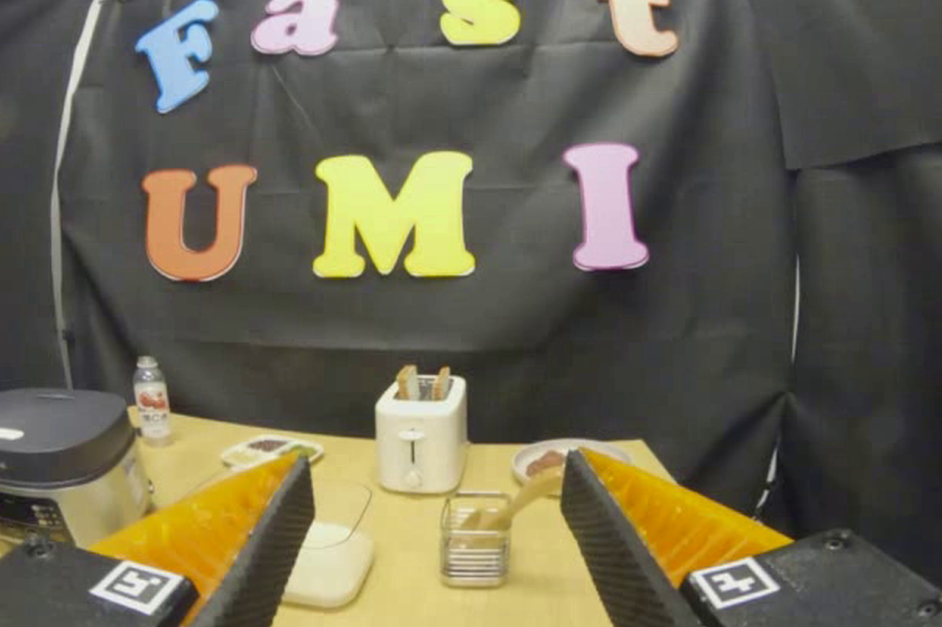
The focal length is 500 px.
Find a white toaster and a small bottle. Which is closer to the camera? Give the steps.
White toaster: pixel (419, 423), depth ≈ 69.2 cm
Small bottle: pixel (150, 385), depth ≈ 81.8 cm
Comparison: 69.2 < 81.8
Answer: white toaster
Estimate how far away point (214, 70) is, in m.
1.16
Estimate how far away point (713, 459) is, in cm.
93.3
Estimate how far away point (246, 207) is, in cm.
111.0
